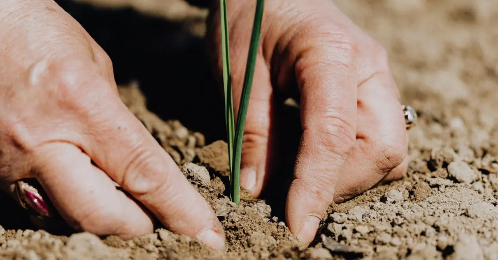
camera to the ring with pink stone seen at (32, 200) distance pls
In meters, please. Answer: 0.266 m
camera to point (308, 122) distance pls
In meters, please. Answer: 0.301 m
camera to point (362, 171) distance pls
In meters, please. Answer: 0.314 m
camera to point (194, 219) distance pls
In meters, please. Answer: 0.271 m
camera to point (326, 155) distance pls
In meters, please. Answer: 0.296 m
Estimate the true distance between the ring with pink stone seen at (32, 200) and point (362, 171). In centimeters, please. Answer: 14.6 cm
